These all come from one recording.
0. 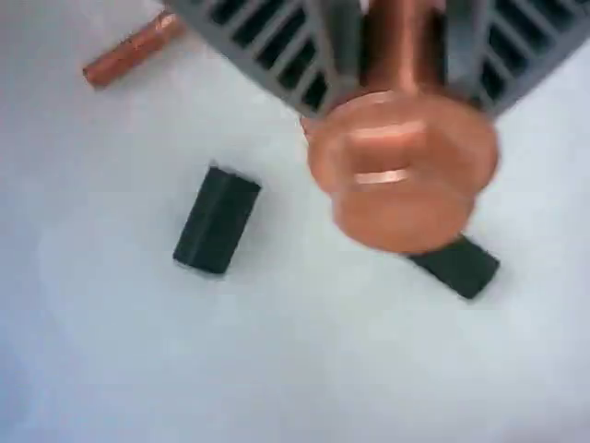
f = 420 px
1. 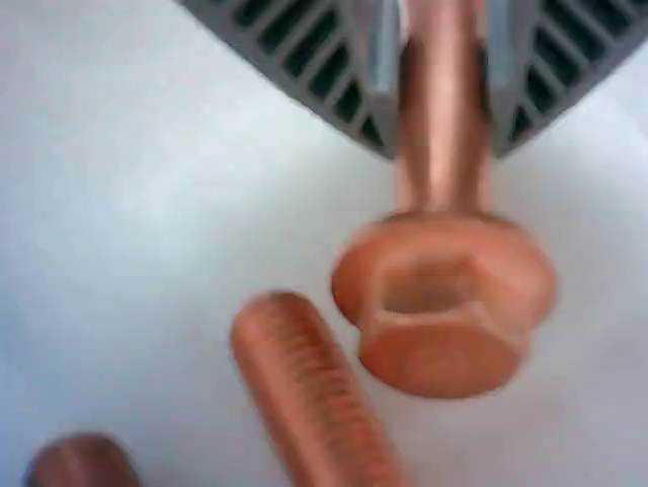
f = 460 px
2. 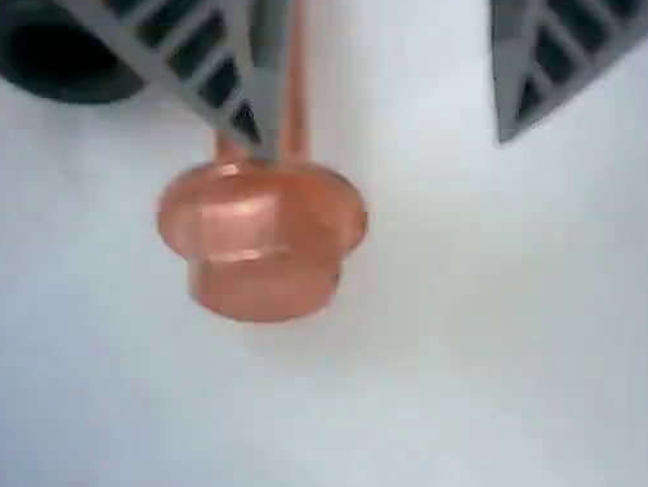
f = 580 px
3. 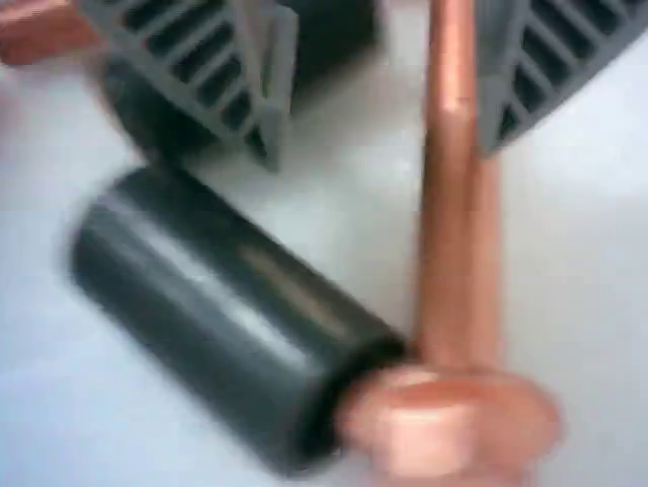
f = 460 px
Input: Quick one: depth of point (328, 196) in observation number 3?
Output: about 141 millimeters
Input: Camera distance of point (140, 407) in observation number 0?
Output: about 305 millimeters
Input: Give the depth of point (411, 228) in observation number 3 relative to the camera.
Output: about 148 millimeters
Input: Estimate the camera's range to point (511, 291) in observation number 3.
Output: about 160 millimeters
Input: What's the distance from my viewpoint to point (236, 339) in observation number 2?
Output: about 168 millimeters
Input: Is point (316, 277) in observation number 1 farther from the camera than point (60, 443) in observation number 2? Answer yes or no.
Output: no
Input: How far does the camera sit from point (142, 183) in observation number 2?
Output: about 150 millimeters
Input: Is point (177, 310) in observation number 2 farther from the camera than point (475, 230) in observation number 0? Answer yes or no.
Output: no
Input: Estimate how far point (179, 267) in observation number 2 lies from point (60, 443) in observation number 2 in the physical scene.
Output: about 73 millimeters
